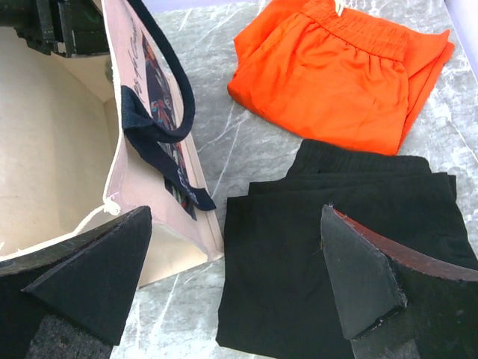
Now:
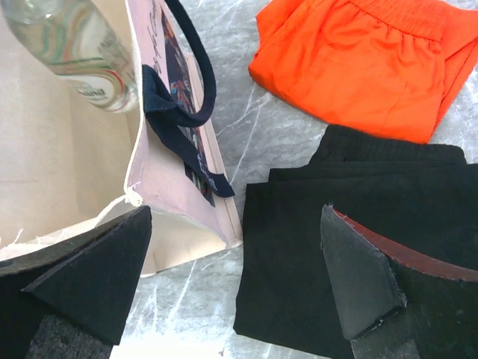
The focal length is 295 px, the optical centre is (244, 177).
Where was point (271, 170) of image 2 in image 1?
[250, 183]
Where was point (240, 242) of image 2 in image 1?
[221, 255]
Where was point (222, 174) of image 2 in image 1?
[203, 188]
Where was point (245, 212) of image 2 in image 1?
[226, 225]
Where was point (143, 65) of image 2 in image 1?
[122, 86]
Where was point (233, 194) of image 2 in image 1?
[214, 207]
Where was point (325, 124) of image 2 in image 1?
[300, 139]
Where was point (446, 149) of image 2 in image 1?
[412, 160]
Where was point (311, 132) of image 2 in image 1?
[288, 147]
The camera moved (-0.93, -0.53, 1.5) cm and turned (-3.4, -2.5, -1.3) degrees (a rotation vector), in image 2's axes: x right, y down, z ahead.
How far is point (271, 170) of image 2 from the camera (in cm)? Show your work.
In image 1: (250, 183)
Lens distortion: small
Without the rotation = (250, 183) rotated by (3.4, 2.5, 1.3) degrees = (263, 166)
Shift in x = 263 - 271 = -8 px, too small to triangulate
Depth ~ 41.0 cm
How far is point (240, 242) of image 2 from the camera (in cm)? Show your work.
In image 1: (221, 255)
Lens distortion: small
Without the rotation = (221, 255) rotated by (3.4, 2.5, 1.3) degrees = (233, 236)
Shift in x = 233 - 240 = -7 px, too small to triangulate
Depth ~ 38.5 cm
